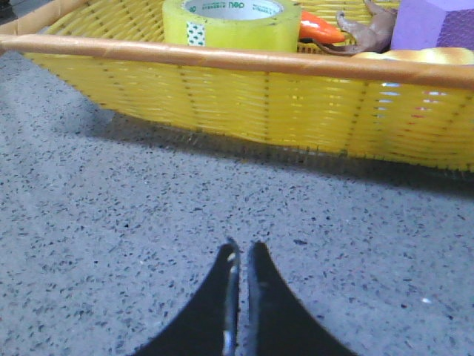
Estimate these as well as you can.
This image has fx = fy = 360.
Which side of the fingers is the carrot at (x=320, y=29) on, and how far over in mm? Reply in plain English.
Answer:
About 78 mm right, I think.
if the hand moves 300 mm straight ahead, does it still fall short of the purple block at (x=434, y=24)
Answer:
no
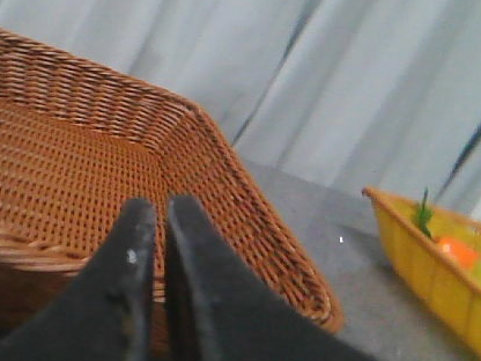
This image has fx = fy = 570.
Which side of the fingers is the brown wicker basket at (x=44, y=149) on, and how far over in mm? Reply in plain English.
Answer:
About 89 mm left, I think.
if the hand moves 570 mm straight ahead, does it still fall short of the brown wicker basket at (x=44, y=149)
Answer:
no
